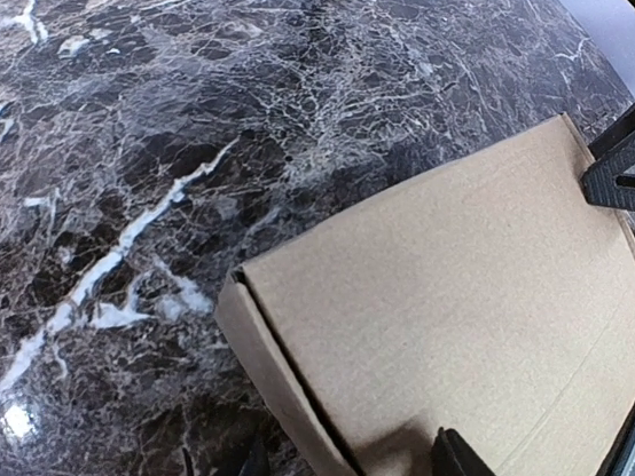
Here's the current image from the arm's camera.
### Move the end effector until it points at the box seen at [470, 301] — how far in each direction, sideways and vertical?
0.036 meters right and 0.025 meters up

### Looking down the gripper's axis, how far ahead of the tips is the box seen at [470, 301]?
0.033 meters

